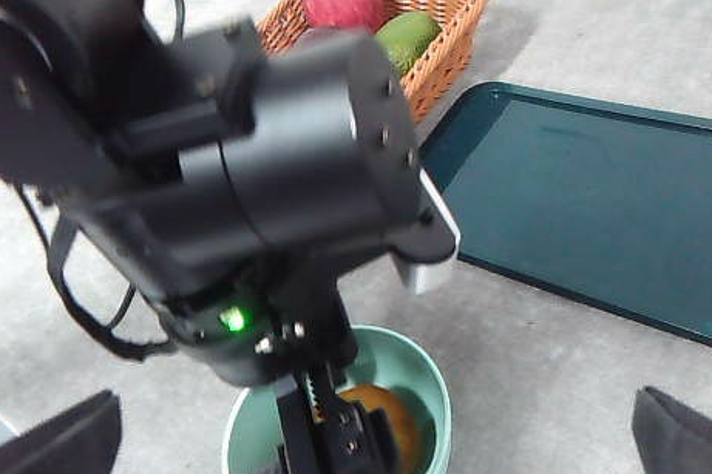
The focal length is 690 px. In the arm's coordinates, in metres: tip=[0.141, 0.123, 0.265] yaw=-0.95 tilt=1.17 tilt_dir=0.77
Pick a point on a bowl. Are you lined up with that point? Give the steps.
Bowl: at (389, 362)
Where the gripper would land, going straight down: below the picture
Error right in the picture ≈ -0.059 m
Error up in the picture ≈ 0.147 m
Picture right, in the arm's axes = (cos(yaw), sin(yaw)) = (cos(-0.95), sin(-0.95)) = (0.582, -0.813)
Picture up, in the arm's axes = (-sin(yaw), cos(yaw)) = (0.813, 0.582)
Move = error right × picture right + error up × picture up = -0.059 × (0.582, -0.813) + 0.147 × (0.813, 0.582) = (0.085, 0.134) m
New position = tip + move = (0.141, 0.123) + (0.085, 0.134) = (0.226, 0.257) m
Length of the move = √(0.085² + 0.134²) = 0.159 m
Lined up (within 0.02 m)? 0.159 ≥ 0.02, so no
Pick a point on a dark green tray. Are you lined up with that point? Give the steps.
Dark green tray: at (678, 223)
Where the gripper would land, going straight down: below the picture
Error right in the picture ≈ 0.112 m
Error up in the picture ≈ 0.242 m
Picture right, in the arm's axes = (cos(yaw), sin(yaw)) = (cos(-0.95), sin(-0.95)) = (0.582, -0.813)
Picture up, in the arm's axes = (-sin(yaw), cos(yaw)) = (0.813, 0.582)
Move = error right × picture right + error up × picture up = 0.112 × (0.582, -0.813) + 0.242 × (0.813, 0.582) = (0.262, 0.050) m
New position = tip + move = (0.141, 0.123) + (0.262, 0.050) = (0.403, 0.173) m
Length of the move = √(0.262² + 0.050²) = 0.267 m
Lined up (within 0.02 m)? 0.267 ≥ 0.02, so no
